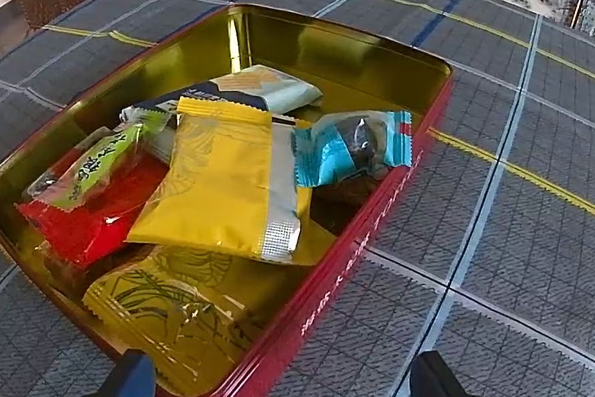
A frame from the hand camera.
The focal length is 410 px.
For the blue-wrapped snack at (360, 142) to reach the location of the yellow packet at (226, 197), what distances along the camera's left/right, up/down and forward/back are needed? -> left by 0.05 m, then down by 0.03 m, then back by 0.02 m
Compared with 0.016 m, is the blue-wrapped snack wider? (Y/N) -> Y
